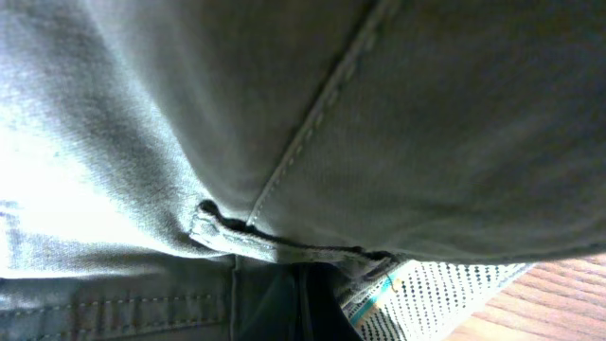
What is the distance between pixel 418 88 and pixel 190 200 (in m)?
0.071

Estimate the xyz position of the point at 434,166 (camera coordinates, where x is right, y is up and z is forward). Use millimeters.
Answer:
(32, 1, 73)

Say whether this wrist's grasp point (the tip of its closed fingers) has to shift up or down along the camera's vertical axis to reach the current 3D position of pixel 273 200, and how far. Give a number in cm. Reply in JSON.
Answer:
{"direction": "up", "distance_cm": 2.6}

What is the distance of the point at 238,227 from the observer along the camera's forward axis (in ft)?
0.323

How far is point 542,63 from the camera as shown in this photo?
6.0 centimetres

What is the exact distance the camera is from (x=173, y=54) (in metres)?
0.066

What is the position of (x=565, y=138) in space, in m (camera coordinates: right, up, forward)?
(0.059, 0.007, 0.068)

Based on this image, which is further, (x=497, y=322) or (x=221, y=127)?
(x=497, y=322)

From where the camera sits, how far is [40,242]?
10.1cm

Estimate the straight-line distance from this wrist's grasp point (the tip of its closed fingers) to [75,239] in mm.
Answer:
77

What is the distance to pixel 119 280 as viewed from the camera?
11.7cm

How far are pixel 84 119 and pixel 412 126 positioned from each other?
0.079m

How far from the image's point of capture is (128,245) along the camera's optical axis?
4.23 inches

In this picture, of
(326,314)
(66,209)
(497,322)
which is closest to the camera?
(326,314)

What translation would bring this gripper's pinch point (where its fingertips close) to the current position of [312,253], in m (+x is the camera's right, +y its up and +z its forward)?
(0.004, 0.009, 0.001)

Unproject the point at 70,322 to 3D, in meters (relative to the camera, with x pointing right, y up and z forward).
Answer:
(-0.087, -0.058, 0.115)

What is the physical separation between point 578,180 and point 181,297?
13.1 centimetres

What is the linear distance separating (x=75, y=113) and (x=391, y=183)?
8.0cm

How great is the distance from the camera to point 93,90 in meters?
0.073

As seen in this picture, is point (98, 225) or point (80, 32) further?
point (98, 225)

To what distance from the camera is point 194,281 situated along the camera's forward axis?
0.394ft

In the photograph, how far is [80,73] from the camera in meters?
0.070

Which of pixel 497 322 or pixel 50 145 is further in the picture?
pixel 497 322

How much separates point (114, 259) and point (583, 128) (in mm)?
143

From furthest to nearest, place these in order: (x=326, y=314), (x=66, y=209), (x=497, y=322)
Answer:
1. (x=497, y=322)
2. (x=66, y=209)
3. (x=326, y=314)

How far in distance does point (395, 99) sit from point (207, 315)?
107mm

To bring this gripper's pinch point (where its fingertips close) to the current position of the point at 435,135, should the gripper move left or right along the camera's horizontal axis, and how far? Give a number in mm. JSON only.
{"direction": "right", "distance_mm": 31}
